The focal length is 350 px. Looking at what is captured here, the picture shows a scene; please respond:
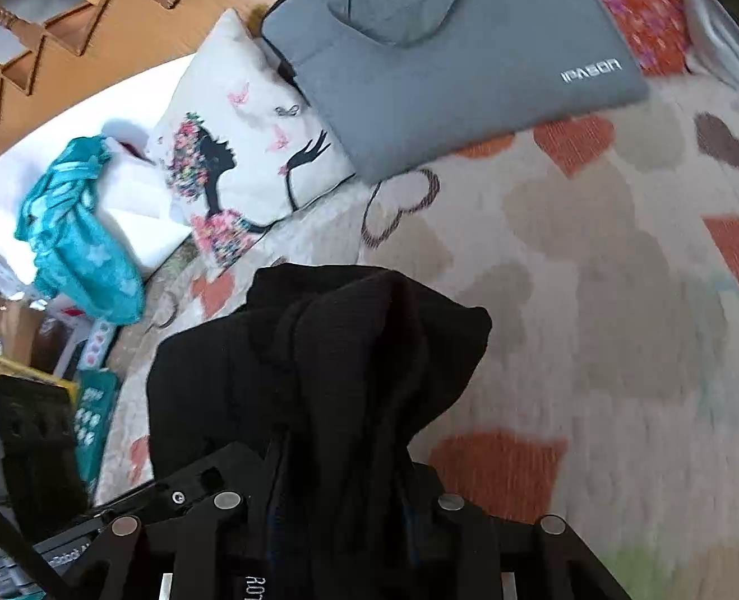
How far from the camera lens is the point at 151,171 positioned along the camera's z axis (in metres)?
0.67

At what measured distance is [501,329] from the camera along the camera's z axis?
8.96 inches

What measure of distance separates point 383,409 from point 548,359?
142mm

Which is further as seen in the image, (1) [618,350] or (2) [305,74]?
(2) [305,74]

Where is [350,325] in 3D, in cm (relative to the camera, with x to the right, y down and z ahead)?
(-0.7, 0.9, 11.9)

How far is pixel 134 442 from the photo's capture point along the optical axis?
0.47m

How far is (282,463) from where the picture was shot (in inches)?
3.80

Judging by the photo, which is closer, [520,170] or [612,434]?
[612,434]

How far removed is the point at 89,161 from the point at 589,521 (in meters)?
0.95

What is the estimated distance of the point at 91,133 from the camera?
636 millimetres

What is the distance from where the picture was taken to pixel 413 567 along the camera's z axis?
64mm

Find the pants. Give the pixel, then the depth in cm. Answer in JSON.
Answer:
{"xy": [338, 363], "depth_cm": 11.4}

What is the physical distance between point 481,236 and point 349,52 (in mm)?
273

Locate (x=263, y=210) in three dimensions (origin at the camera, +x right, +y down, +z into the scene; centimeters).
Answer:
(-15.8, -14.1, 50.1)

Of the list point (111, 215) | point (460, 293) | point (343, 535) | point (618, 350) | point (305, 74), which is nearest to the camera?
point (343, 535)

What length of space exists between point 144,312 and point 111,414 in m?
0.26

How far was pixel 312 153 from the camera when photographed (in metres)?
0.44

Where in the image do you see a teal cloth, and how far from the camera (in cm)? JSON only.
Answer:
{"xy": [75, 228], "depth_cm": 54.7}

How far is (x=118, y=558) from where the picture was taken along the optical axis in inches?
1.88
